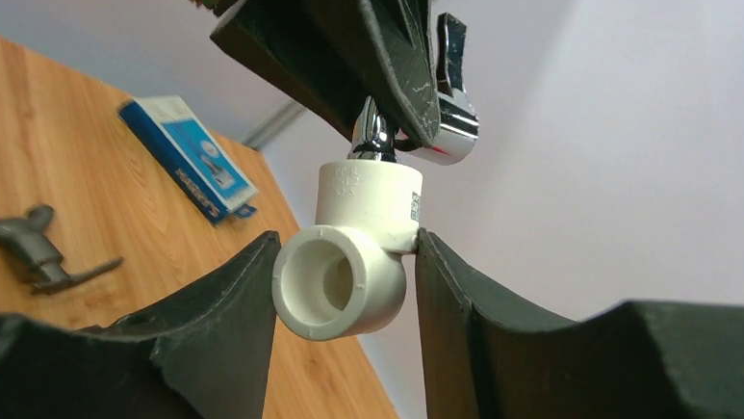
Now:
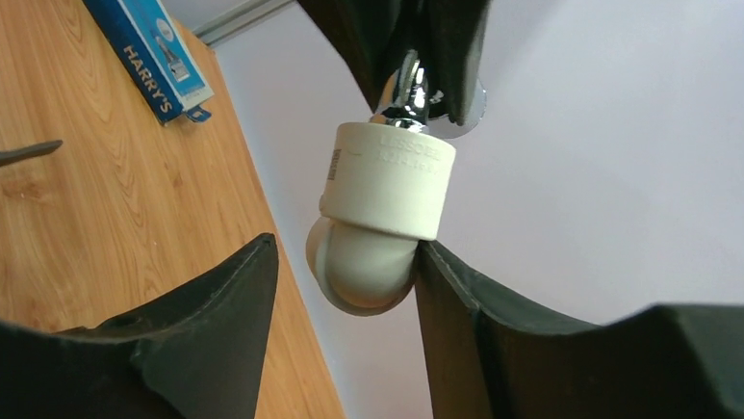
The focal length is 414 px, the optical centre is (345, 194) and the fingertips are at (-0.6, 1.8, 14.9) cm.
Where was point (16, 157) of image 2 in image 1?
[90, 276]
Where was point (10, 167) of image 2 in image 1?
[89, 284]
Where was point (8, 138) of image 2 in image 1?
[88, 263]
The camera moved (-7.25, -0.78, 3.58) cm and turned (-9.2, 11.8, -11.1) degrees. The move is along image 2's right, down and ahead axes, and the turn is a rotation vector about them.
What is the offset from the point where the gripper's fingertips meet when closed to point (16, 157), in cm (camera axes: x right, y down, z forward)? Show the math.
Match in image 1: (90, 276)
Lens distortion: small
With the camera's turn undone = (90, 276) rotated by (9.2, -11.8, 11.1) degrees = (-50, 149)
Parallax in x = -50 - 16 = -66 px
Pixels from centre = -50 - 345 = -395 px
Depth = (focal length * move right - pixels from centre * move ahead) / parallax = (414 * (-7.25) - (-395) * 3.58) / (-66) = (-3001.5 - (-1414.1)) / (-66) = -1587.4 / (-66) = 24.1 cm
Right of the camera: about -19.4 cm
Down from the camera: about -2.2 cm
Offset = (right, down, depth) - fingertips = (-19.4, -2.2, 24.1) - (-0.6, 1.8, 14.9) = (-18.8, -4.0, 9.2) cm
Is that point where the fingertips would close? no
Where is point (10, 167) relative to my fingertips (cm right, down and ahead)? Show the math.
Match in image 1: (89, 284)
Lens distortion: small
With the camera's turn undone = (89, 284) rotated by (9.2, -11.8, 11.1) degrees = (-52, 158)
Parallax in x = -52 - 10 = -62 px
Pixels from centre = -52 - 345 = -397 px
Depth = (focal length * move right - pixels from centre * move ahead) / parallax = (414 * (-7.25) - (-397) * 3.58) / (-62) = (-3001.5 - (-1421.26)) / (-62) = -1580.24 / (-62) = 25.5 cm
Right of the camera: about -20.9 cm
Down from the camera: about -1.7 cm
Offset = (right, down, depth) - fingertips = (-20.9, -1.7, 25.5) - (-0.6, 1.8, 14.9) = (-20.3, -3.5, 10.6) cm
Is that point where the fingertips would close? no
